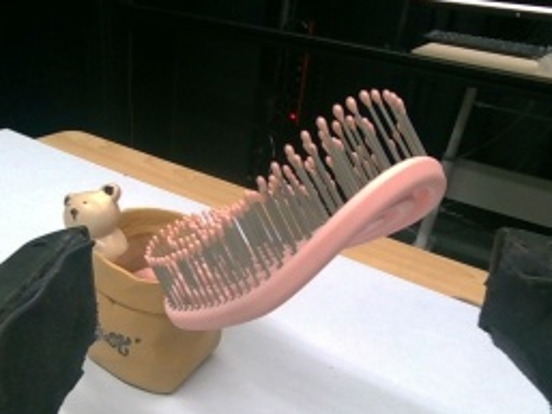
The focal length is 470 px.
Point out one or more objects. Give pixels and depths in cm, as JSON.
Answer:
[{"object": "small tan pouch", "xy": [144, 316], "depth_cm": 22.1}, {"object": "pink hairbrush", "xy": [299, 228], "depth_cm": 12.4}]

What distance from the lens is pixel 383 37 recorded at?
1665 mm

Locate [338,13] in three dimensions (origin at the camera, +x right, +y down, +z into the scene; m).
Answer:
(0.237, -0.744, 1.831)

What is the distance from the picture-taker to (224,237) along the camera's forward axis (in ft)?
0.447

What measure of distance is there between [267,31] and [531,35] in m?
0.793

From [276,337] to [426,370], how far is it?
3.77 inches

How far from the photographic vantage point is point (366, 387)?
27.6cm

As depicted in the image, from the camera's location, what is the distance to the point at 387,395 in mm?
272

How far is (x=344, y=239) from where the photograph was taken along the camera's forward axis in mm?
108

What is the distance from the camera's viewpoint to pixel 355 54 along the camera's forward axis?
103.2 centimetres

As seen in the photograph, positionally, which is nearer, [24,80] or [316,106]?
[24,80]

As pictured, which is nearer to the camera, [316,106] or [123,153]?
[123,153]

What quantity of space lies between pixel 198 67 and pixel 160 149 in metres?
0.319

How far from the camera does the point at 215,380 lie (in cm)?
26.3

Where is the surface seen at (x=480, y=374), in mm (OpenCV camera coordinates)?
(128, 106, 298)

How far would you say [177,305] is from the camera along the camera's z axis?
0.160 meters

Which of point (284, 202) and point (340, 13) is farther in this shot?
point (340, 13)

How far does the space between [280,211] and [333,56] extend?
39.16 inches
